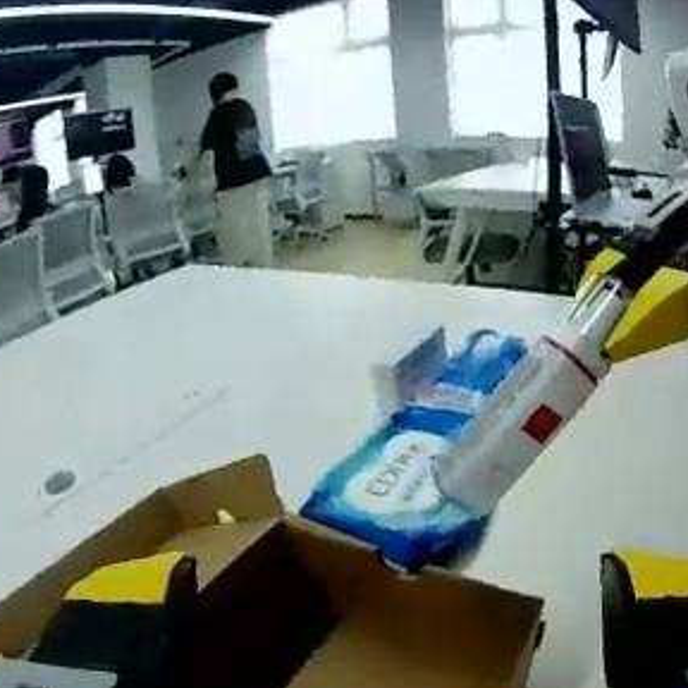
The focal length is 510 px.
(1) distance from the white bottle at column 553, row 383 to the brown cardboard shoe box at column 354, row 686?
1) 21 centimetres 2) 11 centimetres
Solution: 1)
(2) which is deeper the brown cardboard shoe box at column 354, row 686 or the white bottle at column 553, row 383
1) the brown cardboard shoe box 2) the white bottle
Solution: 1)
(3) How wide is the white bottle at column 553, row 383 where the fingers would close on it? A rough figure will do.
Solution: 3 centimetres
